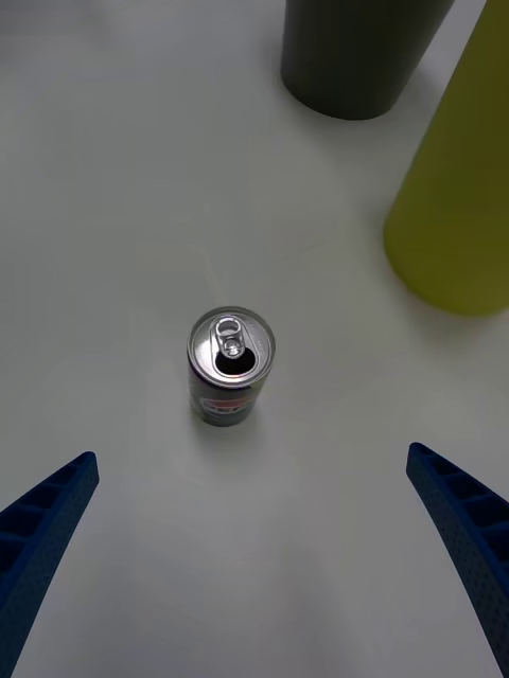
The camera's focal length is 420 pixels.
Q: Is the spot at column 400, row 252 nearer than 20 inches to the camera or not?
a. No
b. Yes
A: b
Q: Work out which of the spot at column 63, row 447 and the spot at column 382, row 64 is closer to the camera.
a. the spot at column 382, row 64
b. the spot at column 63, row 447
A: b
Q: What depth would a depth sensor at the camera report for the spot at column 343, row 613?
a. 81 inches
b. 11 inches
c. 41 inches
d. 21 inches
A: b
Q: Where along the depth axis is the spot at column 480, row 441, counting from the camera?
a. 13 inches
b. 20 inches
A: a
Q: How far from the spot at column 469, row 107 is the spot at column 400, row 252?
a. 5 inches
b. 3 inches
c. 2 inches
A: a
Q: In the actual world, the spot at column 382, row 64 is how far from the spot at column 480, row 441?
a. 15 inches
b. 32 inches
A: a
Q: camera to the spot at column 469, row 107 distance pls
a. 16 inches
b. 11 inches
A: b
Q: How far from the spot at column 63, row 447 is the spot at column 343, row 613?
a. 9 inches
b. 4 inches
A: a
